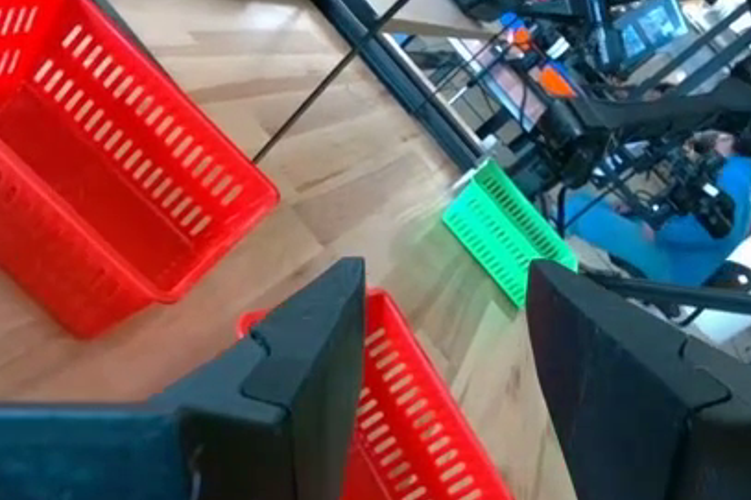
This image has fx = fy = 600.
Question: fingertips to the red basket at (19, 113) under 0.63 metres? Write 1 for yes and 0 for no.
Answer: 1

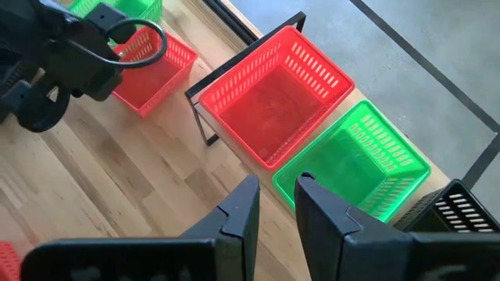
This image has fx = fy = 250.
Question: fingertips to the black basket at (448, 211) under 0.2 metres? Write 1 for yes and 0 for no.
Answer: 0

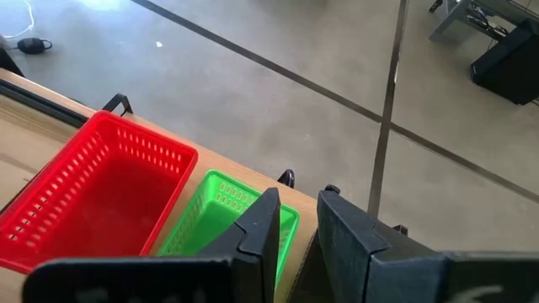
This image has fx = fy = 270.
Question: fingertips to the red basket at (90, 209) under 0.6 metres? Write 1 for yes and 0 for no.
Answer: 1

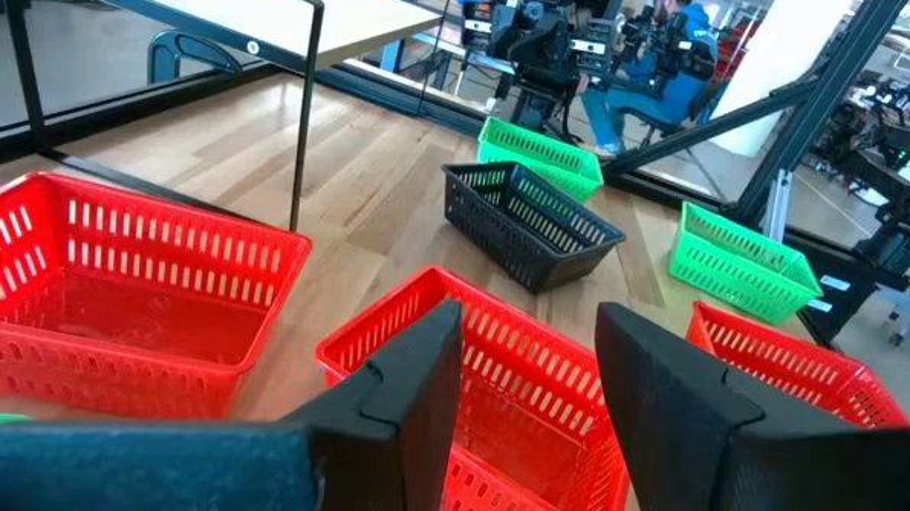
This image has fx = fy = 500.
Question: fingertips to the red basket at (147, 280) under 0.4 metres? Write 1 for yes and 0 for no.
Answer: 1

